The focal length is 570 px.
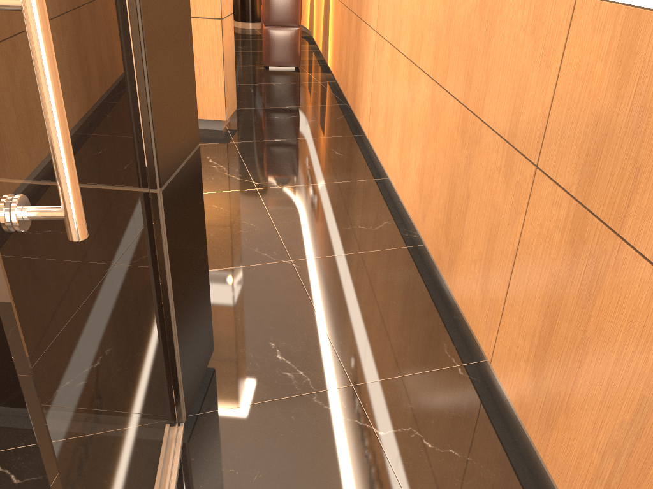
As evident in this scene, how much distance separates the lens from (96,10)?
1059 millimetres

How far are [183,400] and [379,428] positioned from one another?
2.32 feet

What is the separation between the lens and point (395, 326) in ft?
8.53

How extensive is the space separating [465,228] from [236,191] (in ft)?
6.13

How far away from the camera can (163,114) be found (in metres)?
1.53

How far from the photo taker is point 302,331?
2.54 meters

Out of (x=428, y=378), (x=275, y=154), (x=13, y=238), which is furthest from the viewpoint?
(x=275, y=154)

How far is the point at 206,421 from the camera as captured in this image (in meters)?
2.05

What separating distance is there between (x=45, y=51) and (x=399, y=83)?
3.19 metres

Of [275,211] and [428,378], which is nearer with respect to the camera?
[428,378]

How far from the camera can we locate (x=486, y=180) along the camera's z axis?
2240 mm

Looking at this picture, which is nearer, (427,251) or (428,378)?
(428,378)

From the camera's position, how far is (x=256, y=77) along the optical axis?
6831 millimetres

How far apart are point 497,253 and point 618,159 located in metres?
0.78

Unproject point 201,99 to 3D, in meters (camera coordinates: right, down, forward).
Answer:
(-1.07, -1.25, 4.83)

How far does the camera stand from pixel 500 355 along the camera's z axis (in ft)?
7.01

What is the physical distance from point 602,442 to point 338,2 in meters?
5.65

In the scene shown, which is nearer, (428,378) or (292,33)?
(428,378)

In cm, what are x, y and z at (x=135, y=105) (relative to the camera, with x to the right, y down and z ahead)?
(-47, -34, 138)

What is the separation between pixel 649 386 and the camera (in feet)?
4.33

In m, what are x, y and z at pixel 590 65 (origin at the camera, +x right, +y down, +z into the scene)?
(0.71, -0.48, 1.53)

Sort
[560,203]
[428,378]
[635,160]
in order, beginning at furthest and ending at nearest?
[428,378]
[560,203]
[635,160]

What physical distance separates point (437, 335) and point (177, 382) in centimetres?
120
